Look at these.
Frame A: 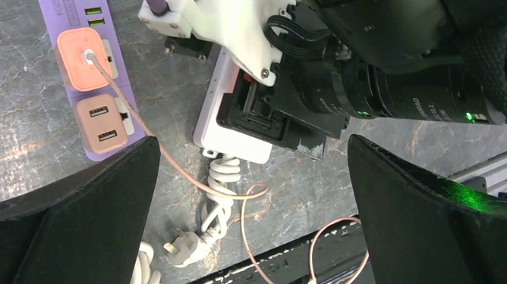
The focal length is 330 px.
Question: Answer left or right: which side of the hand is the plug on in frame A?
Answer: left

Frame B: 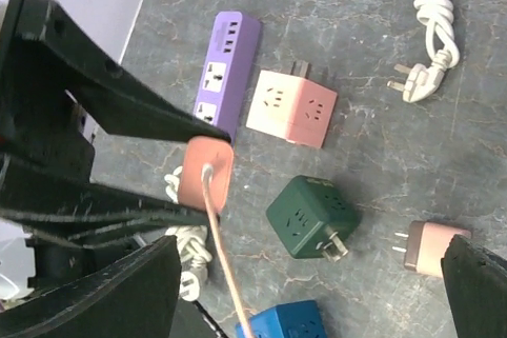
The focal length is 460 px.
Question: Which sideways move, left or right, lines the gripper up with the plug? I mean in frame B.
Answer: right

